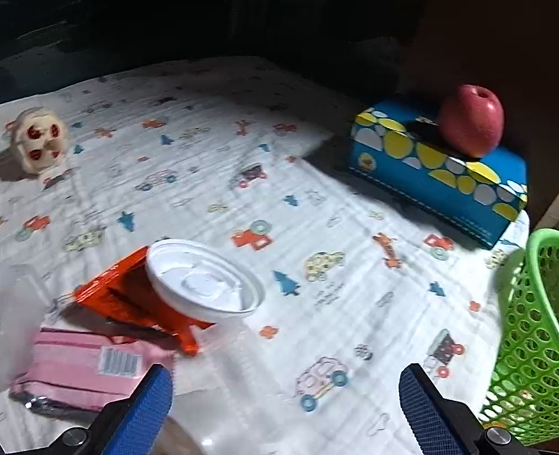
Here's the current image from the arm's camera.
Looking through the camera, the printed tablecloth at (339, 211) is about 37.8 centimeters away.
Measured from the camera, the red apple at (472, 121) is 31.6 centimeters away.
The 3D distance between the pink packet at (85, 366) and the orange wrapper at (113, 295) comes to 6.1 centimeters.
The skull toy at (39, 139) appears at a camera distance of 33.4 centimeters.
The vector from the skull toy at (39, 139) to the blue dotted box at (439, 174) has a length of 47.8 centimeters.
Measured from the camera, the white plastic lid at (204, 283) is 25.8 centimeters away.
